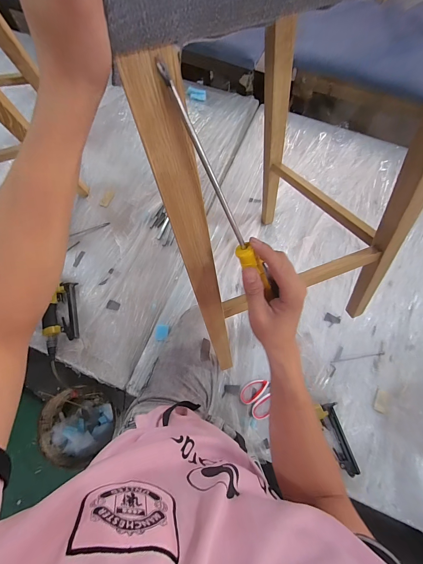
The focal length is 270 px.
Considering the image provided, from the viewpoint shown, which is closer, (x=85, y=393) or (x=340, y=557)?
(x=340, y=557)

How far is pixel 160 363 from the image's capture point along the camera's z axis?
24.83 inches

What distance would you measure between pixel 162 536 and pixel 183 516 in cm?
3.2

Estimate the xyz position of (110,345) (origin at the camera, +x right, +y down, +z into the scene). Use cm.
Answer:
(-30.9, 19.5, 83.3)

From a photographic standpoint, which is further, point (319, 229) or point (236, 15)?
point (319, 229)

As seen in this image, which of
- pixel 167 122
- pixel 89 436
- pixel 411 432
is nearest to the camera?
pixel 167 122

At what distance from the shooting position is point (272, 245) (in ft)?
3.024

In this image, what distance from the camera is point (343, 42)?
97.0 centimetres

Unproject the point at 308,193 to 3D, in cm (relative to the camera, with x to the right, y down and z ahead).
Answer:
(23.4, -21.4, 65.4)

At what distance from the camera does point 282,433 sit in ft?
1.199

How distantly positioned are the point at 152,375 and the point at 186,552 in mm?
449

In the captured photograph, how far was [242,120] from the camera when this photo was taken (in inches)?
41.91

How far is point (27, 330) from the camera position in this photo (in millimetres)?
271

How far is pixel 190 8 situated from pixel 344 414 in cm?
89.0

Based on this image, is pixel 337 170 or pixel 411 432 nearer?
pixel 411 432

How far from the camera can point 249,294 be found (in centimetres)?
31.5

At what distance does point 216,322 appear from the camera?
1.572 ft

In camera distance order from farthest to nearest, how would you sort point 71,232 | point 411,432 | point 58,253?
point 71,232 > point 411,432 > point 58,253

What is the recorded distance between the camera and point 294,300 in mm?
319

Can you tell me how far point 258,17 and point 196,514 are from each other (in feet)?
1.219

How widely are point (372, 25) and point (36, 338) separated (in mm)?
1510

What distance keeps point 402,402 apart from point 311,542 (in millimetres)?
741

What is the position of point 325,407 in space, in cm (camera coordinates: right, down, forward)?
(32.1, 35.4, 76.0)
